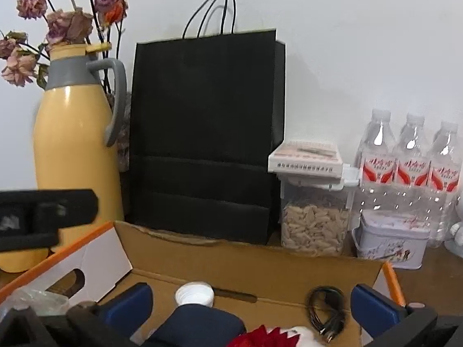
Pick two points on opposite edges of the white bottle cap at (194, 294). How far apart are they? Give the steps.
Actual size ≈ 4.4 cm
Endpoints: (174, 294), (214, 294)
Apparent size = 214 − 174 = 40 px
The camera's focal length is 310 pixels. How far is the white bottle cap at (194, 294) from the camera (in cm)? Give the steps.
Depth = focal length × actual size / apparent size = 310 × 4.4 / 40 = 34.1 cm
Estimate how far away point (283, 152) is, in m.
0.41
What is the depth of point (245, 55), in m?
0.40
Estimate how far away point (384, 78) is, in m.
0.46
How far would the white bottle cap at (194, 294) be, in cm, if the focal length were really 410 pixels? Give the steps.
Depth = focal length × actual size / apparent size = 410 × 4.4 / 40 = 45.1 cm
